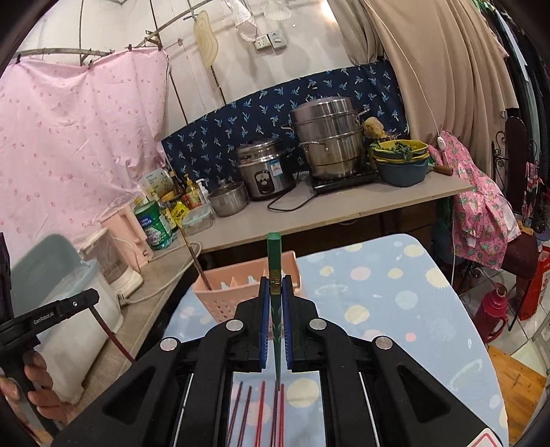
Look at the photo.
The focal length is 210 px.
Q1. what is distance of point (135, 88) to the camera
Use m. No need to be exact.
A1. Depth: 0.79 m.

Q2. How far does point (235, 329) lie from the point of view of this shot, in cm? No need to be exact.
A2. Depth: 7 cm.

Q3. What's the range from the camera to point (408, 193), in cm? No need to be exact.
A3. Its depth is about 64 cm.

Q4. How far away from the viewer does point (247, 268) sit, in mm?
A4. It's roughly 381 mm from the lens.

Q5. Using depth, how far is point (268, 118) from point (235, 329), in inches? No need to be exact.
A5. roughly 46 in

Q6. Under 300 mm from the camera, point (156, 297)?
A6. No.

